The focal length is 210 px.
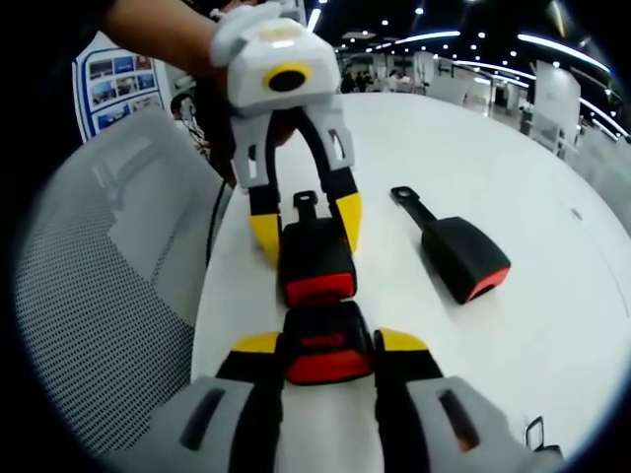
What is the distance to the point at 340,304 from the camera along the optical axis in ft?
0.40

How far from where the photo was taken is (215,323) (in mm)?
141

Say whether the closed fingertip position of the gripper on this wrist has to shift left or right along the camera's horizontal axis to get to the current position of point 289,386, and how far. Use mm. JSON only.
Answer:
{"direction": "left", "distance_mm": 24}

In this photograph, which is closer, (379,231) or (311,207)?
(379,231)

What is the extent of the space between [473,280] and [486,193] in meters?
0.20

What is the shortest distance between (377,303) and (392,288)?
1.8cm

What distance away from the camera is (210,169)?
10.73 inches

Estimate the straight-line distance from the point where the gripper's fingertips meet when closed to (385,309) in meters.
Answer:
0.04

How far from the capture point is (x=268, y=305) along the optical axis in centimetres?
14.9

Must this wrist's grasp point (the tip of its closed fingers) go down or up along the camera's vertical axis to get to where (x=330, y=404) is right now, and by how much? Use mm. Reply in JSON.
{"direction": "down", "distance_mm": 33}

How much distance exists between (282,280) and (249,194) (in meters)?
0.07

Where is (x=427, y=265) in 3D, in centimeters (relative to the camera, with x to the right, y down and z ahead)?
(8.7, 1.9, 15.7)

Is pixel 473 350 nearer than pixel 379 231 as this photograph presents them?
Yes

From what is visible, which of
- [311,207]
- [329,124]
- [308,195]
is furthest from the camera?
[308,195]

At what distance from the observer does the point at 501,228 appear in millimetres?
173

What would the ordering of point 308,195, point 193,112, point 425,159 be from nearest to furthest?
point 308,195
point 425,159
point 193,112

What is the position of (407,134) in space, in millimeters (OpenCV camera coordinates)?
(196, -248, 406)

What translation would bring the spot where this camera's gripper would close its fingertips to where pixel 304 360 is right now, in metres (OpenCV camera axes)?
(-0.013, -0.001, -0.030)

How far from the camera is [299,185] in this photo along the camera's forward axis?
0.892 feet

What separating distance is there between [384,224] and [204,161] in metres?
0.27

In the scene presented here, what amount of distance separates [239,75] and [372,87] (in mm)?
5502

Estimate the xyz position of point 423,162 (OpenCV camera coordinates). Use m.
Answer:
(0.165, -0.131, 0.294)

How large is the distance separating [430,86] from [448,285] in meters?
1.82

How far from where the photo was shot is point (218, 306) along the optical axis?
152 mm

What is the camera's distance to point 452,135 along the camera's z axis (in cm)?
40.9

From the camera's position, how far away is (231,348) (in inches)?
4.95

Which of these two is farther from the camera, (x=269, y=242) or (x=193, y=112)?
(x=193, y=112)
